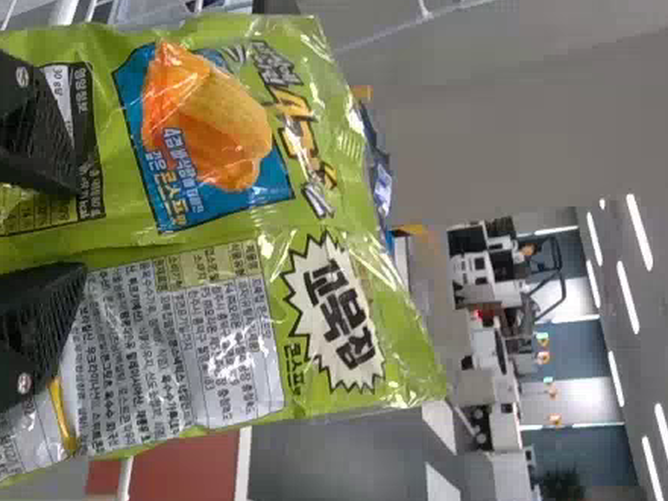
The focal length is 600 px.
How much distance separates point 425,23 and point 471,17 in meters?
0.128

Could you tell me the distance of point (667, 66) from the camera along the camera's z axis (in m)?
1.632

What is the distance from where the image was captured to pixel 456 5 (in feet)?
5.674

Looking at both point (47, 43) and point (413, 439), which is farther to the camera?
point (413, 439)

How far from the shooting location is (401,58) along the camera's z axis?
1.772 m

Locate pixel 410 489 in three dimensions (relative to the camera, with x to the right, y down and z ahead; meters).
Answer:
(0.563, 1.790, 4.594)

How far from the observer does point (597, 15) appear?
1.618 m

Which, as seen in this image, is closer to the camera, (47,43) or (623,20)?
(47,43)

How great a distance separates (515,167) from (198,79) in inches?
76.32

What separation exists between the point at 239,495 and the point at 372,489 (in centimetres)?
165.9

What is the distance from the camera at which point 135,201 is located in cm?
17.4

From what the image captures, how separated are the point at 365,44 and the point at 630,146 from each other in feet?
2.844

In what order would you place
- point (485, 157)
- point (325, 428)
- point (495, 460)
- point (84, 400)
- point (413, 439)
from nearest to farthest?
point (84, 400) → point (485, 157) → point (325, 428) → point (413, 439) → point (495, 460)

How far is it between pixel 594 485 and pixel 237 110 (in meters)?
8.246

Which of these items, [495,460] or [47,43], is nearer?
[47,43]

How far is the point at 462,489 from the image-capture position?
6329 mm

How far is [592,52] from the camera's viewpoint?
1614mm

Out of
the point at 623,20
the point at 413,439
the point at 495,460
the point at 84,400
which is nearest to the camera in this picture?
the point at 84,400

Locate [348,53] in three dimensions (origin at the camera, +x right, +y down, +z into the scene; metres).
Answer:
(0.042, -0.602, 1.814)

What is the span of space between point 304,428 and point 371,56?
1.908m

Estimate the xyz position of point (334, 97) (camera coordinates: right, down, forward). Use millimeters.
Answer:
(0, -54, 212)

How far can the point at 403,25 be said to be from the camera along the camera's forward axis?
173.7cm

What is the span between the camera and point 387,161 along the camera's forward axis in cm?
166.6
